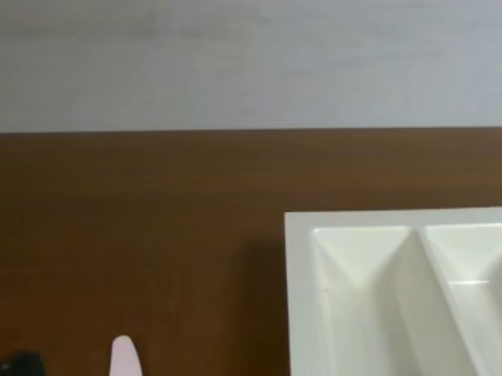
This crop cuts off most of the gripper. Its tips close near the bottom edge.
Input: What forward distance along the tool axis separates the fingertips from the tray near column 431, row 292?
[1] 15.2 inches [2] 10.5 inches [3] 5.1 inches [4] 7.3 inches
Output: [4] 7.3 inches
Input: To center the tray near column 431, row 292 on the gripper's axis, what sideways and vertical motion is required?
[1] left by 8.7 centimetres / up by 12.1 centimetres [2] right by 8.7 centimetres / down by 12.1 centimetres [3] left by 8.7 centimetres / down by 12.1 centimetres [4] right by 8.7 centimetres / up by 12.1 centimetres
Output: [2] right by 8.7 centimetres / down by 12.1 centimetres
